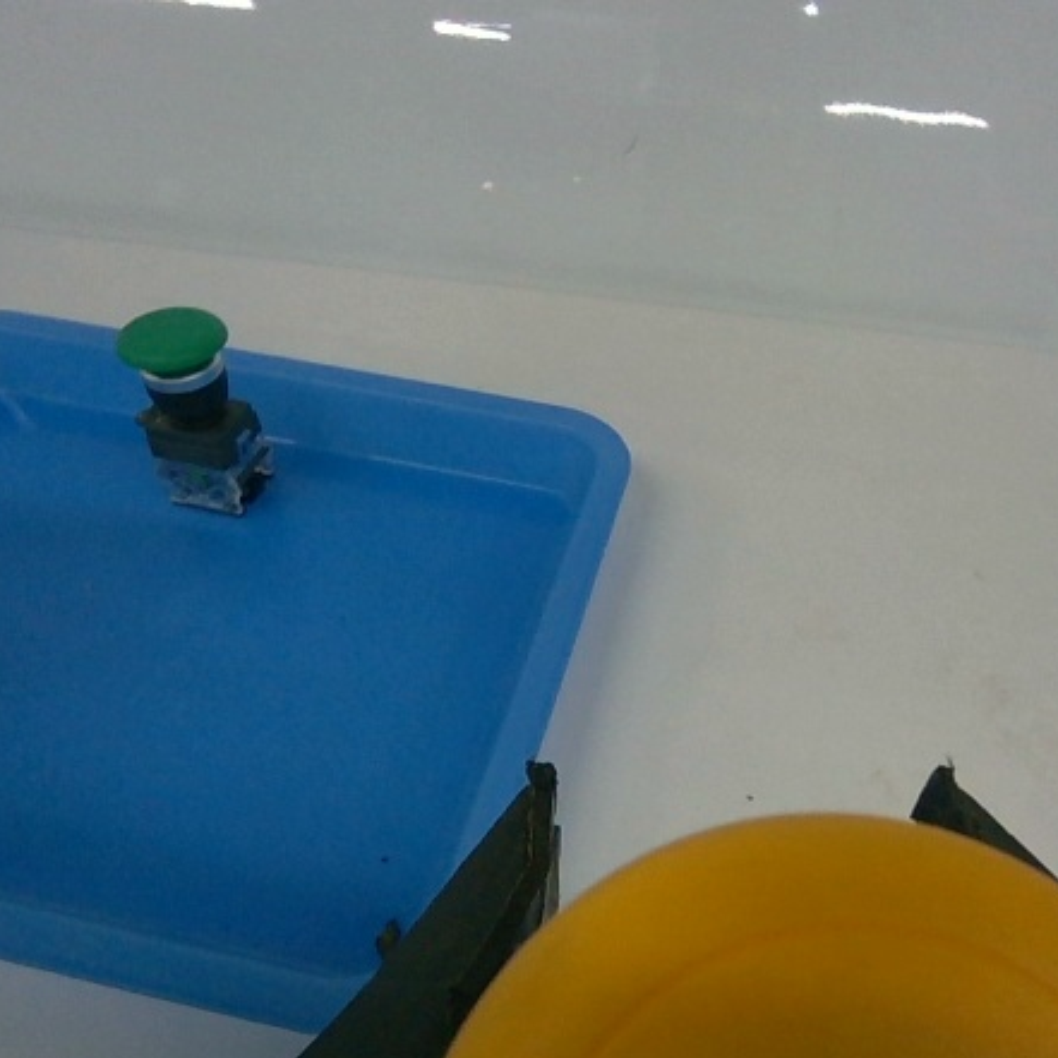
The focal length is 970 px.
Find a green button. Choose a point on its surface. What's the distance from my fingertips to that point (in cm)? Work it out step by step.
Where the fingertips would meet: at (736, 818), depth: about 10.1 cm
Green button: at (169, 341), depth: about 34.0 cm
Forward = object depth - fingertip depth = 34.0 - 10.1 = 23.9 cm
Right of the fingertips: about -18.1 cm
Down from the fingertips: about -11.5 cm
Distance = sqrt(forward^2 + right^2 + down^2) = sqrt(23.9^2 + (-18.1)^2 + (-11.5)^2) = 32.1 cm
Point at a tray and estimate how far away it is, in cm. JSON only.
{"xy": [185, 744], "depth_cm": 31.3}
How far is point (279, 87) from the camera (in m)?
0.516
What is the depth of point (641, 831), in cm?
30.5
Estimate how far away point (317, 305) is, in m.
0.513
